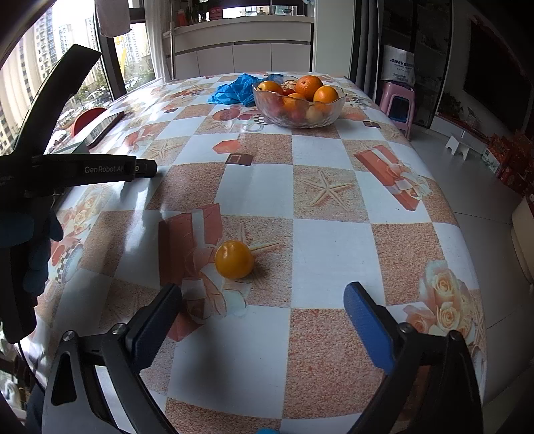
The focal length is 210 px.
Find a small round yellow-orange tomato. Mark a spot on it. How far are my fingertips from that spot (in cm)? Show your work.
Where the fingertips would meet: pixel (263, 284), depth ≈ 12.9 cm
Small round yellow-orange tomato: pixel (233, 259), depth ≈ 11.2 cm
Forward = object depth - fingertip depth = 11.2 - 12.9 = -1.7 cm
Right of the fingertips ≈ -1.7 cm
Down from the fingertips ≈ -1.9 cm
Total distance = sqrt(forward^2 + right^2 + down^2) = sqrt((-1.7)^2 + (-1.7)^2 + (-1.9)^2) = 3.1 cm
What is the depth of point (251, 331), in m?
0.105
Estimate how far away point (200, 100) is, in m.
0.335
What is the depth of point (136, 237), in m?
0.144
